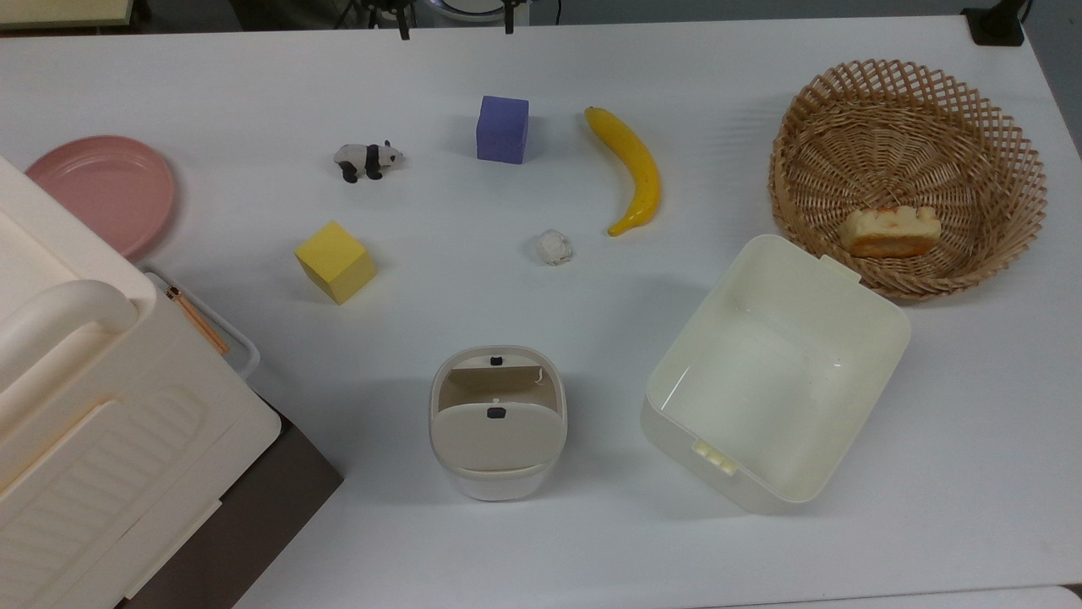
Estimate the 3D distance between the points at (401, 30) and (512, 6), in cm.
10.0
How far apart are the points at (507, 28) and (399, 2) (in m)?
0.10
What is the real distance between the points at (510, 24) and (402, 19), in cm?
9.4
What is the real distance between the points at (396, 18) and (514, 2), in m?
0.10
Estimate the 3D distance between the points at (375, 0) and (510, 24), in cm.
11.9
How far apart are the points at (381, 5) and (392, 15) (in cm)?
1.5
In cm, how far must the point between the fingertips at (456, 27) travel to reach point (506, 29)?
4.7
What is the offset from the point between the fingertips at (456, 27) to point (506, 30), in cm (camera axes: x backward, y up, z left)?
0.8, -0.5, -4.6
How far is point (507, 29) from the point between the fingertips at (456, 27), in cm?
4.8
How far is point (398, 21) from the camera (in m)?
0.65
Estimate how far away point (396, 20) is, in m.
0.65
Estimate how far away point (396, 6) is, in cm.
62.9
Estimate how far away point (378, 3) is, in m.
0.63
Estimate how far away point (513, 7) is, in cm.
64.2
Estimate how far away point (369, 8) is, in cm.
62.6
